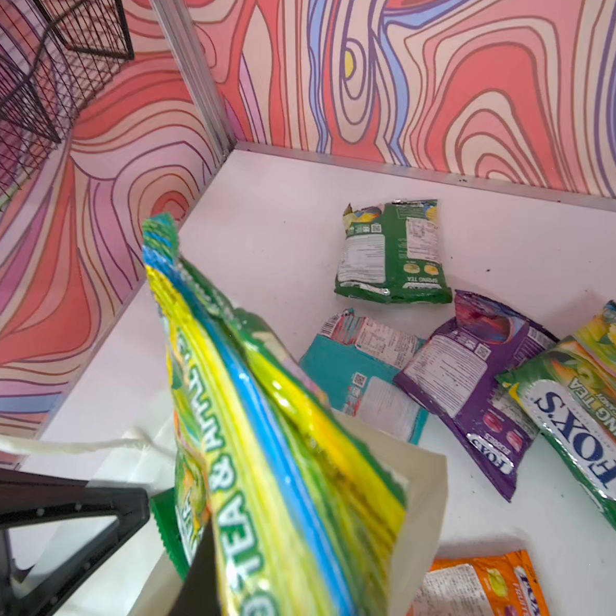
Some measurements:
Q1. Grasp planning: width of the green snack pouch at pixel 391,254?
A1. about 120mm

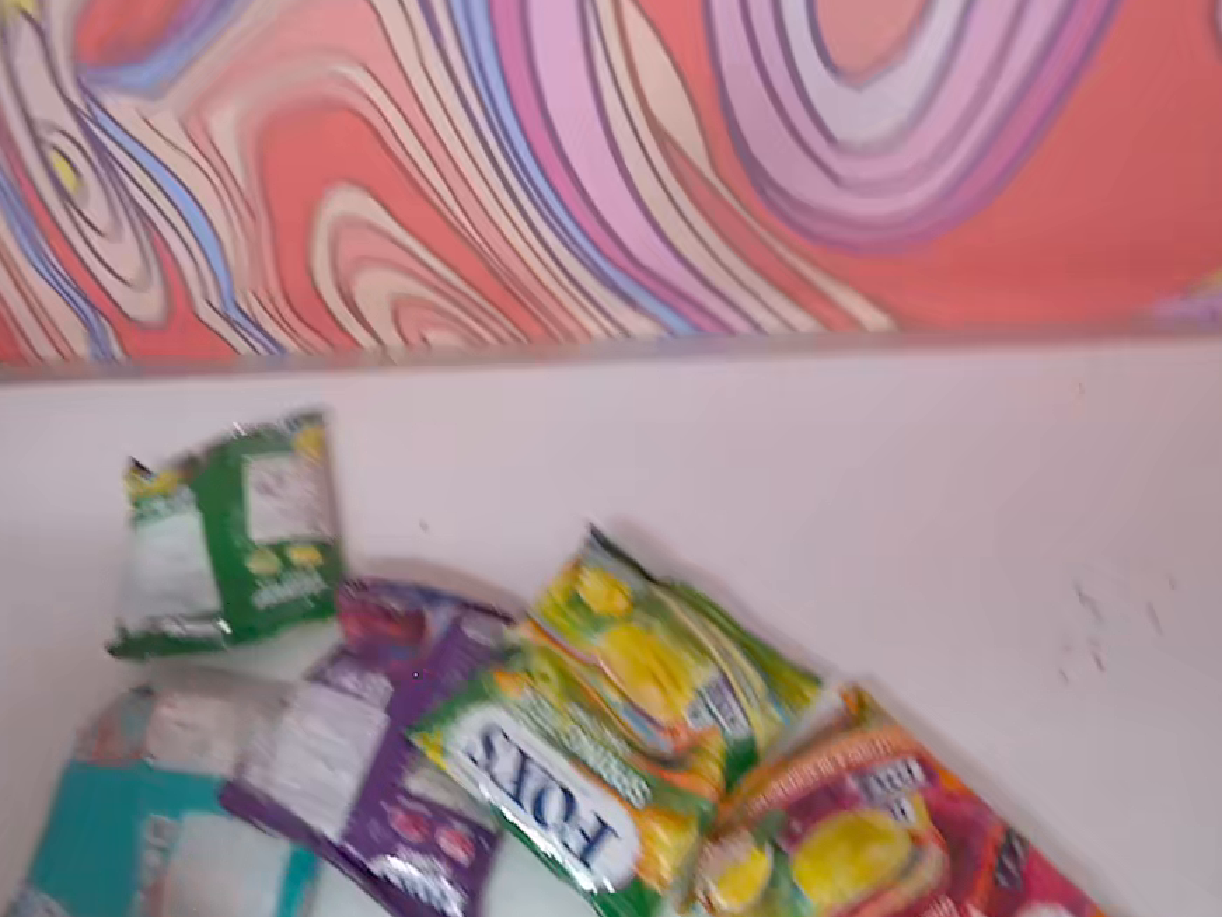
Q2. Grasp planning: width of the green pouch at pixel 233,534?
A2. about 120mm

